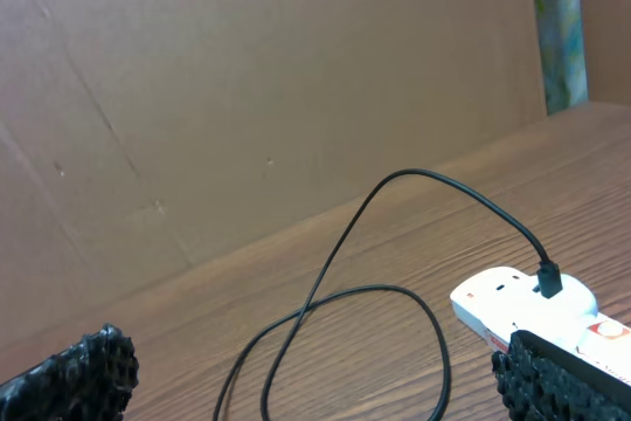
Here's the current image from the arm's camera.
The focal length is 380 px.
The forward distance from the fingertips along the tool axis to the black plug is 132mm.
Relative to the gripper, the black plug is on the right.
